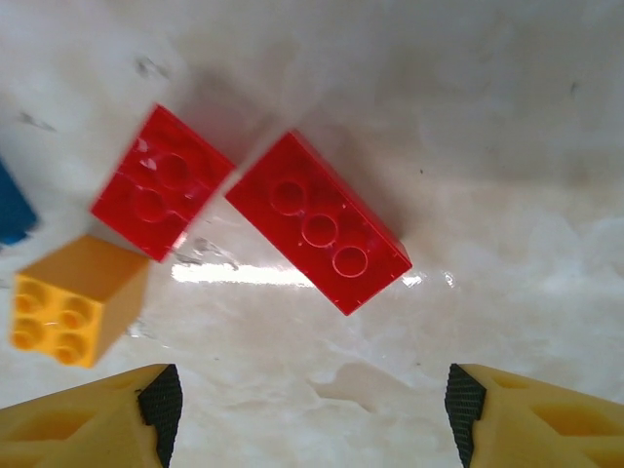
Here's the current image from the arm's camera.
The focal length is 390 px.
Operator: Compared with the spot now at the image centre, does the square yellow brick @ (79,296) slip out of the picture later or earlier when the camera turns left?
A. later
B. earlier
Robot: A.
Operator: If the gripper needs to retreat from the blue lego @ (18,218), does it go right or left from the camera's viewpoint?
A. left
B. right
Robot: B.
Operator: Moving your eyes upward from the bottom of the picture, which do you hit first: the square yellow brick @ (79,296) or the blue lego @ (18,218)?
A. the square yellow brick
B. the blue lego
Robot: A.
